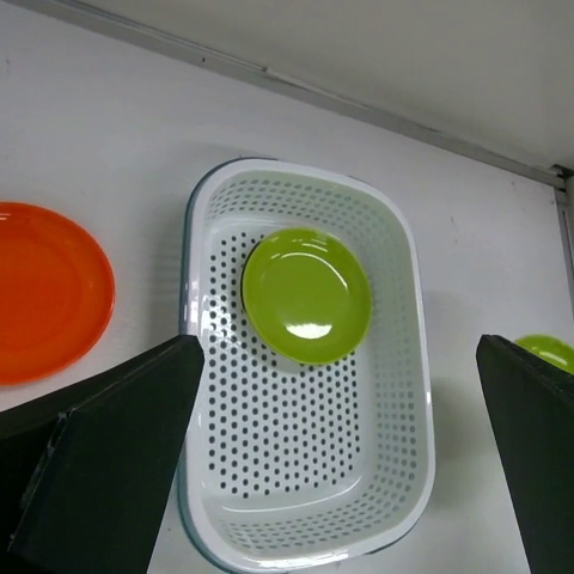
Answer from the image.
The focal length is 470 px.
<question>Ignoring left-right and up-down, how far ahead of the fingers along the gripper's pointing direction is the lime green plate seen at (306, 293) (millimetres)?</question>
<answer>roughly 236 millimetres</answer>
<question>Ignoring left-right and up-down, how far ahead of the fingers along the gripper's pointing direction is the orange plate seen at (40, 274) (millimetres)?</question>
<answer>roughly 181 millimetres</answer>
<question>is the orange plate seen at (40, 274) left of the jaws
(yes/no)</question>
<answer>yes</answer>
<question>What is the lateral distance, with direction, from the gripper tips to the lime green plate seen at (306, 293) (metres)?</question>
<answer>0.047 metres left</answer>
